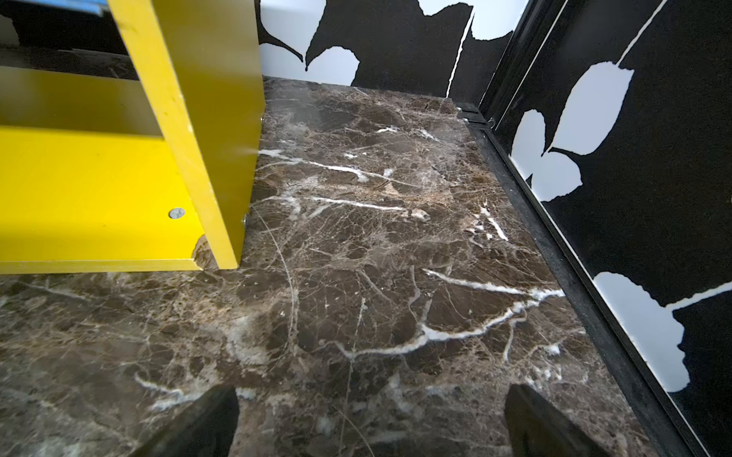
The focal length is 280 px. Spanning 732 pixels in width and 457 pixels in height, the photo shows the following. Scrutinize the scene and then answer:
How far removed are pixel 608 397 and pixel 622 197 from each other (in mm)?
193

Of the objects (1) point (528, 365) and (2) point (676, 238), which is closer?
(1) point (528, 365)

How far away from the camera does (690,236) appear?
22.4cm

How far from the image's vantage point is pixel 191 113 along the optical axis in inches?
4.36

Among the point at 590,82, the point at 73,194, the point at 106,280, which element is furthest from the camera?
the point at 590,82

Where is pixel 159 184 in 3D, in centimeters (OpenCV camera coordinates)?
(-15.2, -3.0, 20.5)

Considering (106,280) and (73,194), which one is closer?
(106,280)

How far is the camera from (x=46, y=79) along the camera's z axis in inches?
9.94

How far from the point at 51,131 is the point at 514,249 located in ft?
1.264

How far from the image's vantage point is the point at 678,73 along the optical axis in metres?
0.236

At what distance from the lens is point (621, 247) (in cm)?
27.3

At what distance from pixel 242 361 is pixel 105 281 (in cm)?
9.8

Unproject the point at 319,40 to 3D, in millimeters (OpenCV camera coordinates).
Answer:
(-59, -224, 361)

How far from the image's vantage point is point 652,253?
249 mm

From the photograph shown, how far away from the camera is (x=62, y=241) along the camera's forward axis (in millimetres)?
167

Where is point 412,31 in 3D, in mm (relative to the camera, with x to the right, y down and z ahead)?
(62, -240, 368)

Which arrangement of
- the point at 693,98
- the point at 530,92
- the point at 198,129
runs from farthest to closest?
the point at 530,92 > the point at 693,98 > the point at 198,129

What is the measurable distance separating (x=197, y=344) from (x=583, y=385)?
0.241 m

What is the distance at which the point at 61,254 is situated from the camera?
162mm

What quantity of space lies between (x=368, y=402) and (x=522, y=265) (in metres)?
0.165

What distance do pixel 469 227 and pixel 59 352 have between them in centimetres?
28.0

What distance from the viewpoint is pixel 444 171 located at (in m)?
0.293

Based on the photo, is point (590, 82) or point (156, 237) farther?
point (590, 82)
